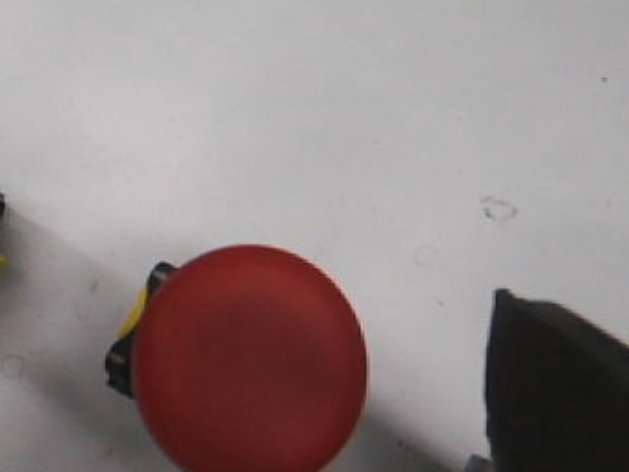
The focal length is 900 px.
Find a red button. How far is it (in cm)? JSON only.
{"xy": [250, 354], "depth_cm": 14.7}
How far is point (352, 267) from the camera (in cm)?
22.8
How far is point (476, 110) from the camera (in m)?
0.242
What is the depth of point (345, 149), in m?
0.235
